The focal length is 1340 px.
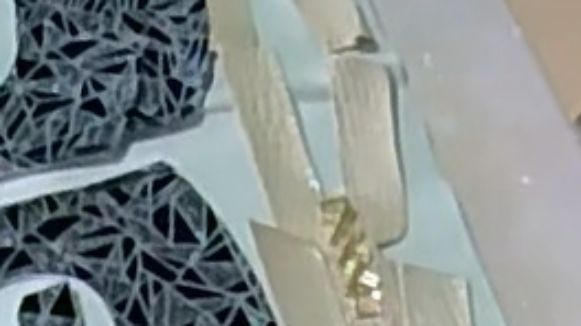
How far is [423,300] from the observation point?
1.793ft

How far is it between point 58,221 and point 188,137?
0.07 metres

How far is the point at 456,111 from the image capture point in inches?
23.79

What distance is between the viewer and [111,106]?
1.967 ft

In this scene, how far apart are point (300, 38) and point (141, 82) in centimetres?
7.8

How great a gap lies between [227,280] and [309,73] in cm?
11.3

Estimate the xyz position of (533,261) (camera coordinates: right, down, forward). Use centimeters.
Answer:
(10.0, 4.0, 56.0)

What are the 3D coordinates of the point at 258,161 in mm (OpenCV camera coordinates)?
(-14, -1, 583)

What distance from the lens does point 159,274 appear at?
21.85 inches

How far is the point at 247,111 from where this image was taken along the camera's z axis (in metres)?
0.60

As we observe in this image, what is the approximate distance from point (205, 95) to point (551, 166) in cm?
15.6

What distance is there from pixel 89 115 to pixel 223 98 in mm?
60

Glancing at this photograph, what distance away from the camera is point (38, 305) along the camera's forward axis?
0.54 metres

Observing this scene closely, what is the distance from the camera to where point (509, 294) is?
0.55m

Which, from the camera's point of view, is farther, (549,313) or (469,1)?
(469,1)

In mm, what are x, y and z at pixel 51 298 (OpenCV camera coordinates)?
(-96, 54, 545)

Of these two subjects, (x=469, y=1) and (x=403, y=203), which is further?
(x=469, y=1)

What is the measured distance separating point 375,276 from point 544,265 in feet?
0.23

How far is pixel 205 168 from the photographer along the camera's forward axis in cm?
58.1

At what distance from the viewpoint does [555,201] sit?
57.4cm
